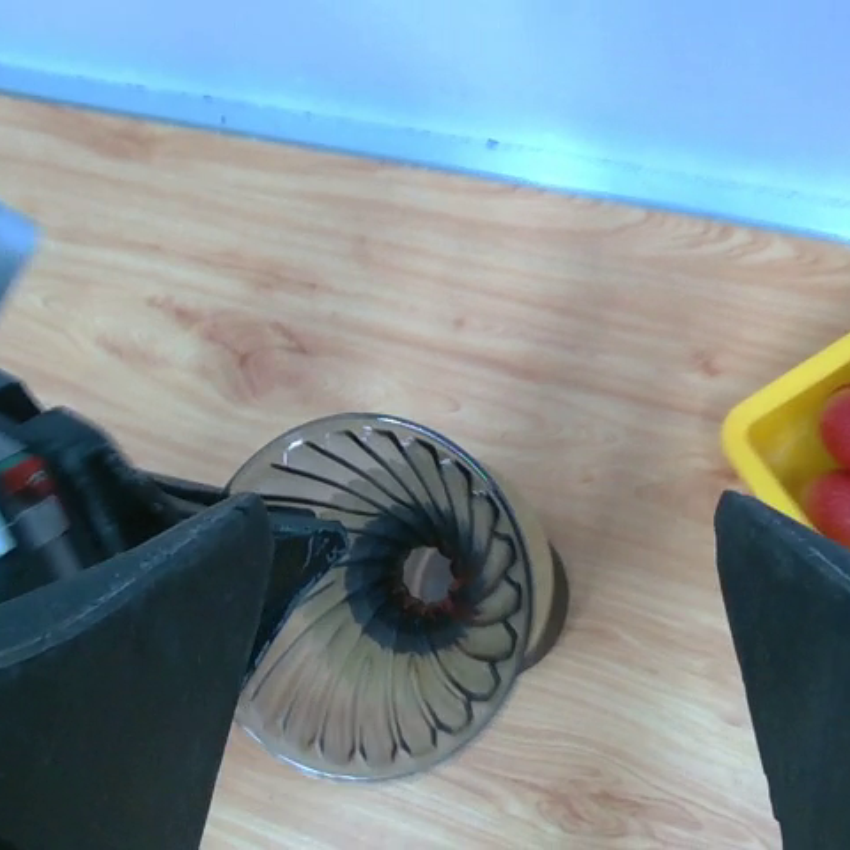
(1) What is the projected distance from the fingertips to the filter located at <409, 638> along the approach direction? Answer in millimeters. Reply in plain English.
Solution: Along the gripper's pointing direction, the filter located at <409, 638> lies ahead of the fingertips by 38 millimeters.
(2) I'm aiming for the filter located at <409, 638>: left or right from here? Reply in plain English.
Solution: The lateral correction needed for the filter located at <409, 638> is to the left.
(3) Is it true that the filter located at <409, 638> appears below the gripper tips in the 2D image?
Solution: Yes.
